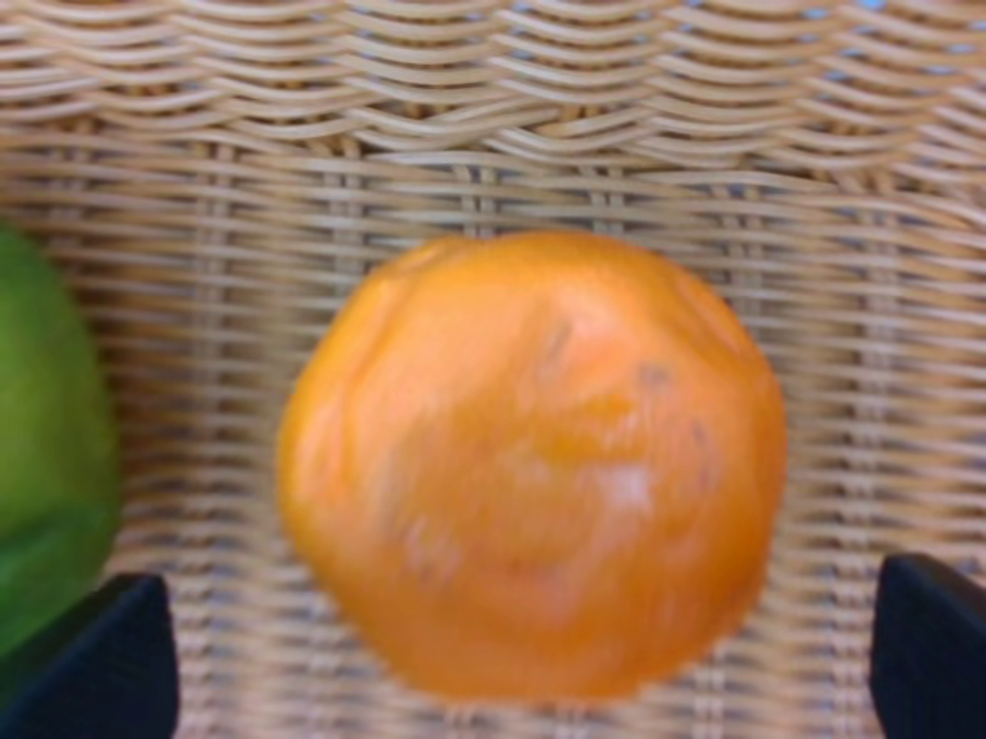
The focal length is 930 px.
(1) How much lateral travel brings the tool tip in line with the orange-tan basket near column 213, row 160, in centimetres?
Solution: 5.5 cm left
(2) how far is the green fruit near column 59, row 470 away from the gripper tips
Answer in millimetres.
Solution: 68 mm
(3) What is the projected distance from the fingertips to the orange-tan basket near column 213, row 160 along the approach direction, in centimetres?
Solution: 7.4 cm
